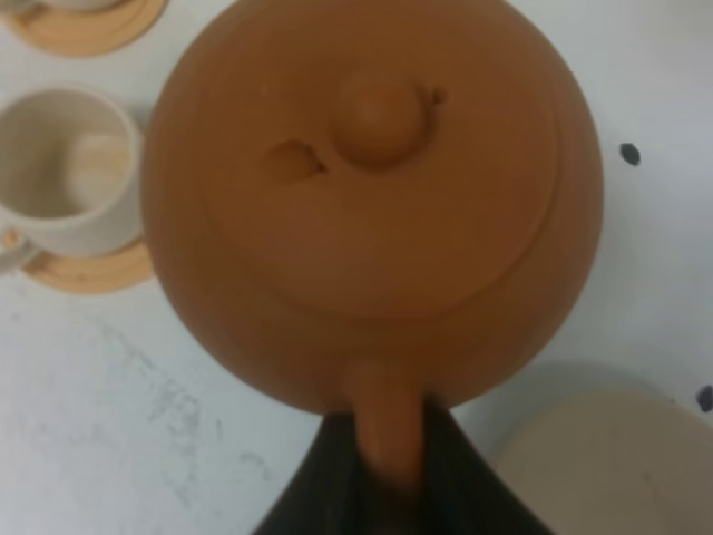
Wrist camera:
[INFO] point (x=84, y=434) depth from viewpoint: 24.1 centimetres
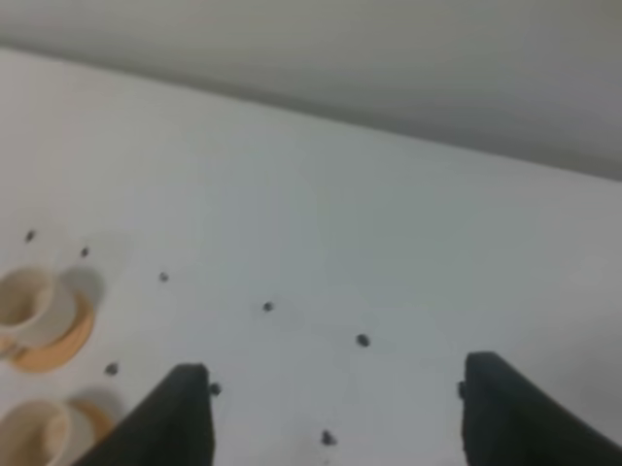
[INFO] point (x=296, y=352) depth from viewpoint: 41.8 centimetres
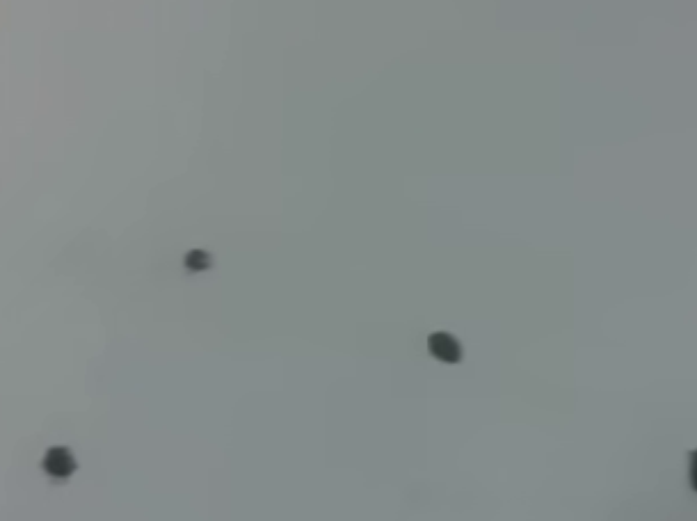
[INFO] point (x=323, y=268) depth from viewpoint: 39.3 centimetres
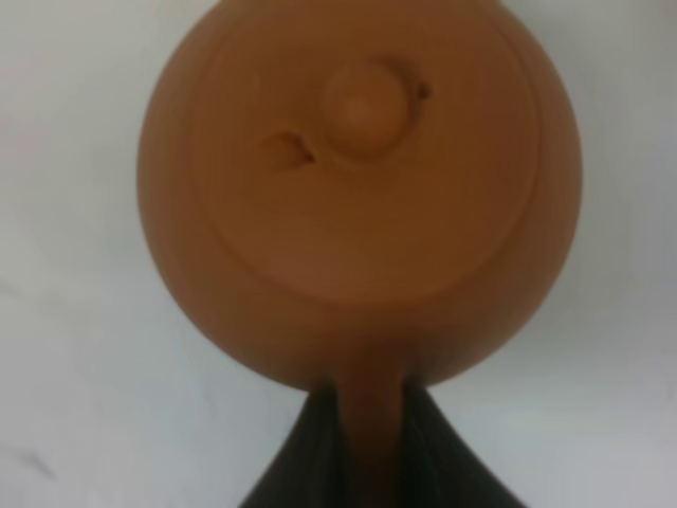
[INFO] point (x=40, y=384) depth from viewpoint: 22.6 centimetres
